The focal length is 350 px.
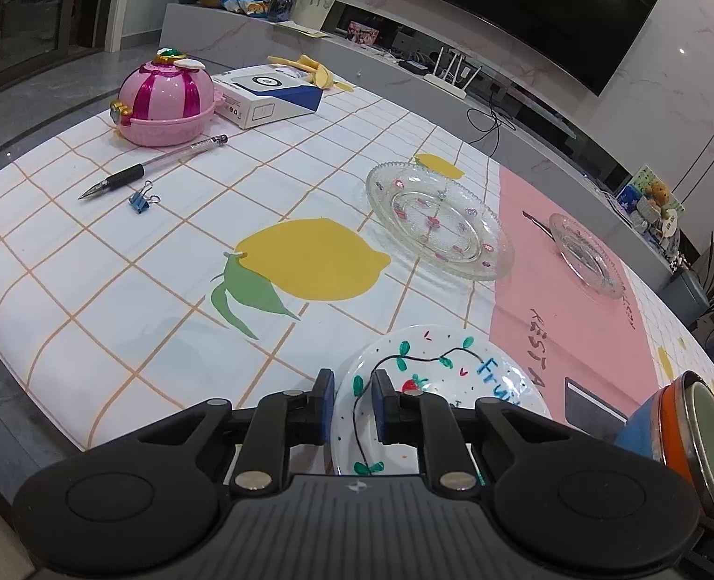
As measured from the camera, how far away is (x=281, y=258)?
20.8 cm

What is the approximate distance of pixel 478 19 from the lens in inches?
44.65

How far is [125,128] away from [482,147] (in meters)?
1.38

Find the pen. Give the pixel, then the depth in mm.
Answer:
(129, 175), 195 mm

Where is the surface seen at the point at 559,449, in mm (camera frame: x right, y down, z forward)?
(45, 35, 62)

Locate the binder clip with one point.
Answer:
(143,201)

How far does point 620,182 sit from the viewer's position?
1346 mm

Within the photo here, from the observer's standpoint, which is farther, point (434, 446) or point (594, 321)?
point (594, 321)

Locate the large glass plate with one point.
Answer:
(439, 220)

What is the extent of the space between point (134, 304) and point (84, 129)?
21.3 cm

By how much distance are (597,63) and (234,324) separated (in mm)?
1665

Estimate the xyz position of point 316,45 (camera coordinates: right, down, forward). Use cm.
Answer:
(-17.5, -106.9, 125.1)

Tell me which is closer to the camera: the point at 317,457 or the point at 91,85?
the point at 317,457

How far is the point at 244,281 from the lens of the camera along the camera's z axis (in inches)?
7.36

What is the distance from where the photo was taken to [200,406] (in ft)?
0.29

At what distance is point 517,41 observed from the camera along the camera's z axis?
3.732 ft

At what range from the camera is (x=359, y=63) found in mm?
1256

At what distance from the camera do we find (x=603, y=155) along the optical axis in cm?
131.0

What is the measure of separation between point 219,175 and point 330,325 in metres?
0.14

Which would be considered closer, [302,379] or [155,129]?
[302,379]

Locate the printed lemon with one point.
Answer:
[309,260]

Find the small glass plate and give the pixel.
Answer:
(587, 255)
